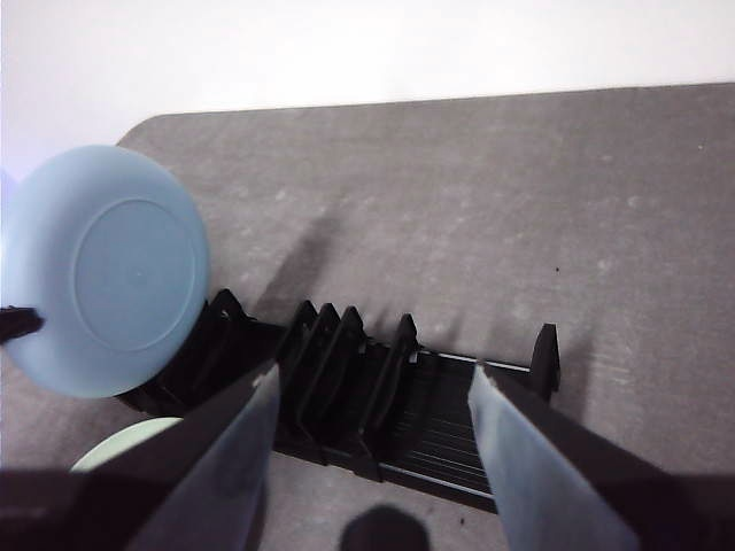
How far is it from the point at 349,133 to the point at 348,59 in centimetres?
10.4

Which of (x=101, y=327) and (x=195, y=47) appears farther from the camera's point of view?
(x=195, y=47)

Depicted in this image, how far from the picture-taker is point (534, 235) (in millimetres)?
517

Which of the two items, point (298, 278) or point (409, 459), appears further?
point (298, 278)

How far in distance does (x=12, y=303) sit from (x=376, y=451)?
25.9 cm

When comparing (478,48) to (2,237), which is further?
(478,48)

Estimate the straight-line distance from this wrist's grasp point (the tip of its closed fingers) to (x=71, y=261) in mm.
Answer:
291

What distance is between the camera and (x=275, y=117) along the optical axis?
827 millimetres

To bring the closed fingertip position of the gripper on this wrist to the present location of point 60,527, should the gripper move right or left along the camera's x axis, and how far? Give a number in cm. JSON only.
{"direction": "left", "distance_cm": 3.3}

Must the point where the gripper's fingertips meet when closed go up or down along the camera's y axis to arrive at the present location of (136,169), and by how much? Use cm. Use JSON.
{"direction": "up", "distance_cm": 10.5}

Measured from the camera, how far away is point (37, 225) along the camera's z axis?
1.039 ft

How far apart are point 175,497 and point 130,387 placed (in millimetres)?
364

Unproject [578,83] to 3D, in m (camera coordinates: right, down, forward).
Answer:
(0.249, -0.236, 0.642)

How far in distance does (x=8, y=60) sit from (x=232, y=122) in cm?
50.0

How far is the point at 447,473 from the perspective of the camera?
0.383m

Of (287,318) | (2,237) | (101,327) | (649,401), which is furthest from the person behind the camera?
(287,318)

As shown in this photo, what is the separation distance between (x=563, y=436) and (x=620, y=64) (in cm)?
63.7

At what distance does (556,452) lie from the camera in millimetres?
86

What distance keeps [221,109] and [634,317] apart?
29.31 inches

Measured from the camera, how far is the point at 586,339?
0.431 meters

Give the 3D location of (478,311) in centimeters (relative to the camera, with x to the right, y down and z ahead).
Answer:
(9.4, 3.5, 48.0)

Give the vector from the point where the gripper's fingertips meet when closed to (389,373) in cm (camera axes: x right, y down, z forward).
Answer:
(0.9, 4.6, 26.6)

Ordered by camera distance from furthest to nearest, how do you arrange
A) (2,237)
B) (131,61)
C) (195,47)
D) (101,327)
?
(131,61)
(195,47)
(101,327)
(2,237)

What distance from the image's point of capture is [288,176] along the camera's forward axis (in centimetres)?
71.2

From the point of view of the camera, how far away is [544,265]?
49.0 cm

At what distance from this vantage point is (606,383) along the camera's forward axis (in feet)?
1.320

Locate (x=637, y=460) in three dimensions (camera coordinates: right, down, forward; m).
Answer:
(0.043, 0.031, 0.085)
